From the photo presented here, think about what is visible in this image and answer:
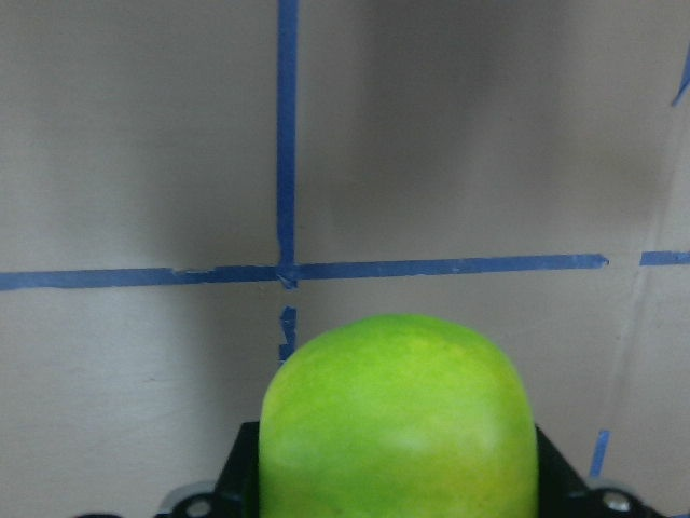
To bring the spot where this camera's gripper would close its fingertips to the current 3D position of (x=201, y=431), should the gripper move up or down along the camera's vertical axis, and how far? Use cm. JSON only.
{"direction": "down", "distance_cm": 4.8}

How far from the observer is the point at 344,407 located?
0.117m

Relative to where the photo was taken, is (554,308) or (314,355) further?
(554,308)

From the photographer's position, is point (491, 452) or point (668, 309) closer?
point (491, 452)

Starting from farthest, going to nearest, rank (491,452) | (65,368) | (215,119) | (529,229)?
(529,229) → (65,368) → (215,119) → (491,452)

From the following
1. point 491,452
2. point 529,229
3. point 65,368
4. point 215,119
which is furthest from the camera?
point 529,229

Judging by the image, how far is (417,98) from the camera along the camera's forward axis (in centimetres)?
27.5

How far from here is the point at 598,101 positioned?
0.296 m

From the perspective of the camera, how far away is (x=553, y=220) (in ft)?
1.031

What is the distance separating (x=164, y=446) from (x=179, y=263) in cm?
11.9

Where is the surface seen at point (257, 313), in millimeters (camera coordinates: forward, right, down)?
(294, -53, 31)

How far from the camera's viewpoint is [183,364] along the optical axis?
29.5 cm

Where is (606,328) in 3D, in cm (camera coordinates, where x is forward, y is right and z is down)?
(34.8, 18.0, 4.7)

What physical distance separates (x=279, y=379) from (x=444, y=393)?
43mm

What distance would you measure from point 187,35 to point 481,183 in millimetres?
179

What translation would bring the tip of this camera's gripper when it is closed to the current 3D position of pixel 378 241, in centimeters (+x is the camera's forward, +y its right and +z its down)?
(13.5, 0.6, -6.9)

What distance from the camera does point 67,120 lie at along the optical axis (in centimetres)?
24.4

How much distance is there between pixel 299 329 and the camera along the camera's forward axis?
303 mm

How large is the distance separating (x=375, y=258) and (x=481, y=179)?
0.078m

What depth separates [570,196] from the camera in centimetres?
31.2

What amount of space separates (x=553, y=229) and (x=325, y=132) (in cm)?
15.8

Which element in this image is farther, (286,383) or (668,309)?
(668,309)

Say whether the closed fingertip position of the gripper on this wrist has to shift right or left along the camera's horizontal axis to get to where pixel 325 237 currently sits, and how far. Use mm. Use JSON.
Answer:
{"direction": "left", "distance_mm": 26}

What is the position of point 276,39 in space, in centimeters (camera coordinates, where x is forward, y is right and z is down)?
(25.2, -3.6, -11.1)

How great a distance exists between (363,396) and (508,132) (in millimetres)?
222

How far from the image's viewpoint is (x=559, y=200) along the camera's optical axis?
31.1cm

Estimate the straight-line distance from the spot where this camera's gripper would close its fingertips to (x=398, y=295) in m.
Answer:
0.154
